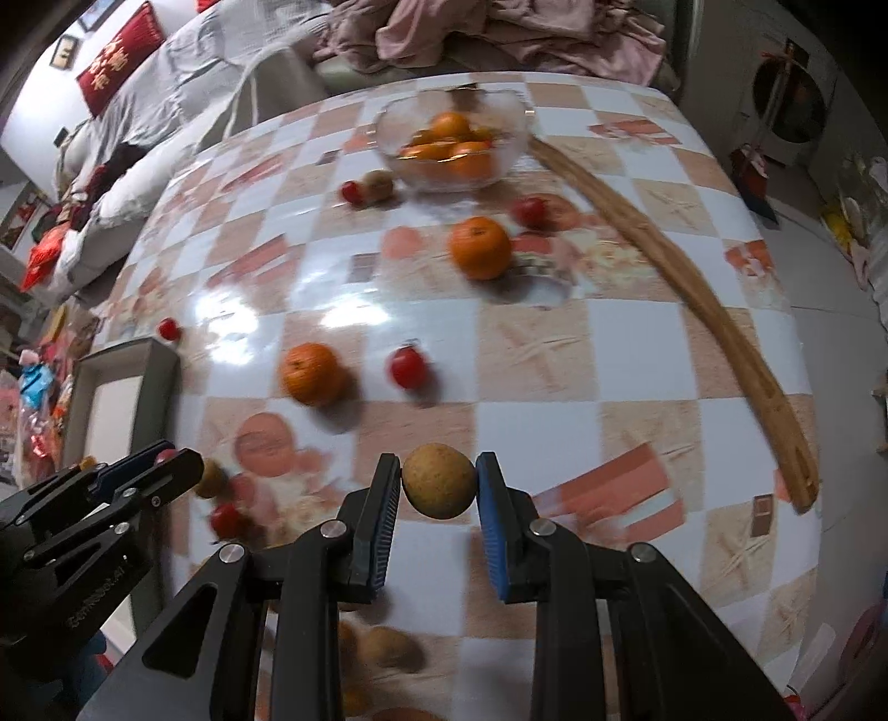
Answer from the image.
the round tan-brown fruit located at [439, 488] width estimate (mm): 26
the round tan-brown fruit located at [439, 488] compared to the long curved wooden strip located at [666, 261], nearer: round tan-brown fruit
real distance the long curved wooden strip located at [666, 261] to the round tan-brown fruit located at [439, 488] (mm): 194
